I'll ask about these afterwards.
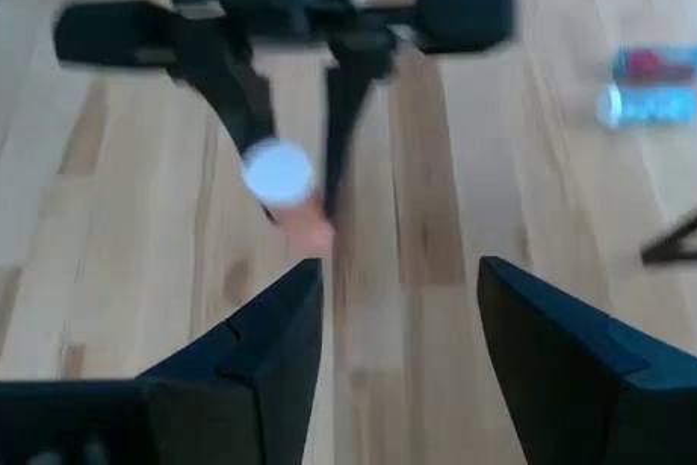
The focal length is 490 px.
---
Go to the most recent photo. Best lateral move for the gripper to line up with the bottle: right.
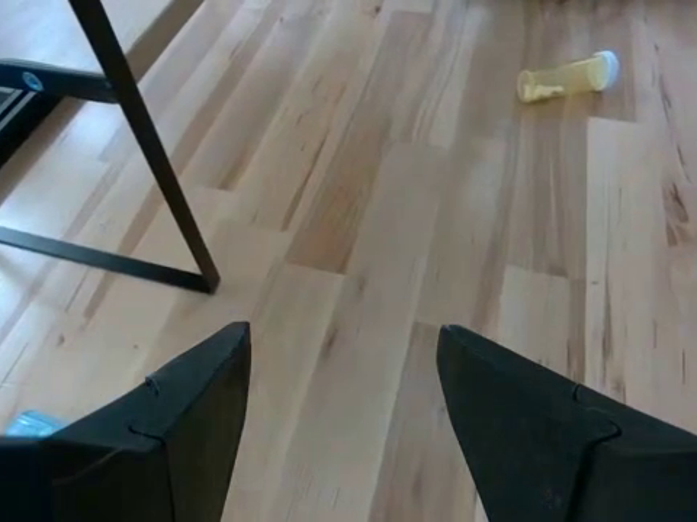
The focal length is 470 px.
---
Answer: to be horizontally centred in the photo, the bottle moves left.
